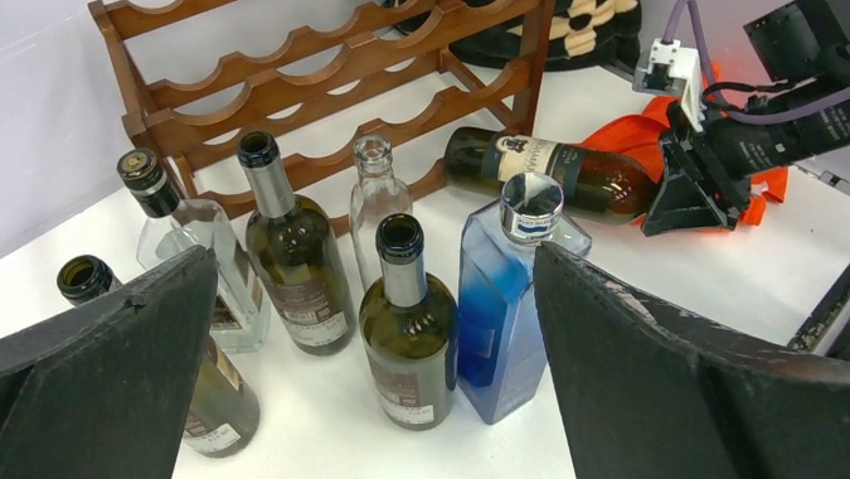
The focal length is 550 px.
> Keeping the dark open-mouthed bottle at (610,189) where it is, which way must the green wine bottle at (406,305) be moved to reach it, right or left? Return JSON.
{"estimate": "right"}
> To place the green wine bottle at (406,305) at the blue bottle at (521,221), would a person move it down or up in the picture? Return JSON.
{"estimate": "up"}
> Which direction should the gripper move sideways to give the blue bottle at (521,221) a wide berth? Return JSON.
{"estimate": "left"}
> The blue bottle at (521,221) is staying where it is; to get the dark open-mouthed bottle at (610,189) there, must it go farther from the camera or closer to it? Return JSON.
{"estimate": "closer"}
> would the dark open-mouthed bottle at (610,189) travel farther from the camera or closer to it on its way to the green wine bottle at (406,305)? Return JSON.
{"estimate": "closer"}
